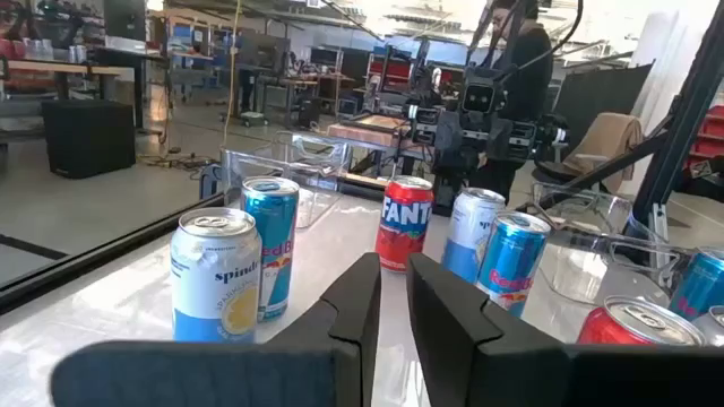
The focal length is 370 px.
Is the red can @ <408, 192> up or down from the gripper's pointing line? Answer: In gripper coordinates, pointing straight at the red can @ <408, 192> requires the gripper to move down.
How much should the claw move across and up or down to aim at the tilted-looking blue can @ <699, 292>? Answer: That's 12.1 in to the right and 5.5 in down.
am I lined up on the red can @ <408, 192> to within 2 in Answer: No
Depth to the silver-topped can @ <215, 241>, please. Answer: The camera is 10.2 in from the silver-topped can @ <215, 241>.
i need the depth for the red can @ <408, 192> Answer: Its depth is about 18.3 in.
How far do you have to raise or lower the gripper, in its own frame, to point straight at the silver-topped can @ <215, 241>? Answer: The gripper's vertical error to the silver-topped can @ <215, 241>, expressed in its own frame, is 2.2 in down.
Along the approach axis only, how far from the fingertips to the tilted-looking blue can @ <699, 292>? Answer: The tilted-looking blue can @ <699, 292> is 7.9 in ahead.
